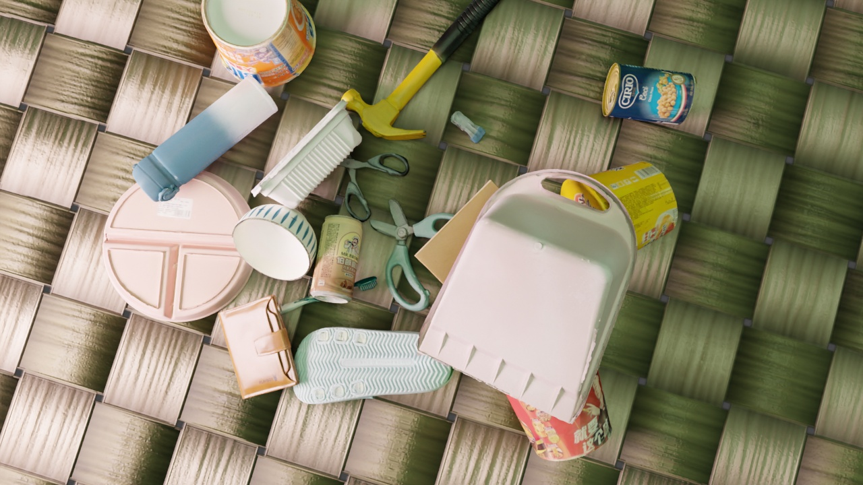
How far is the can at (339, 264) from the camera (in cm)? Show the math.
Opposite edges: (344, 215), (329, 302)
Real size ≈ 12.5 cm
Apparent size = √((344 - 329)² + (302 - 215)²) = 88 px
Focal length ≈ 620 px
Depth = focal length · real size / apparent size = 620 · 12.5 / 88 = 88.1 cm
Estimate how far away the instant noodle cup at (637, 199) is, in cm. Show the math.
Opposite edges: (566, 179), (656, 240)
Real size ≈ 14.9 cm
Apparent size = √((656 - 566)² + (240 - 179)²) = 109 px
Depth = focal length · real size / apparent size = 620 · 14.9 / 109 = 84.8 cm
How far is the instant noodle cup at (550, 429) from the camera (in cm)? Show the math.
Opposite edges: (523, 430), (607, 409)
Real size ≈ 11.7 cm
Apparent size = √((607 - 523)² + (430 - 409)²) = 87 px
Depth = focal length · real size / apparent size = 620 · 11.7 / 87 = 83.4 cm
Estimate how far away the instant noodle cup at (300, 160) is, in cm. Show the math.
Opposite edges: (252, 195), (345, 102)
Real size ≈ 18.2 cm
Apparent size = √((345 - 252)² + (195 - 102)²) = 132 px
Depth = focal length · real size / apparent size = 620 · 18.2 / 132 = 85.5 cm
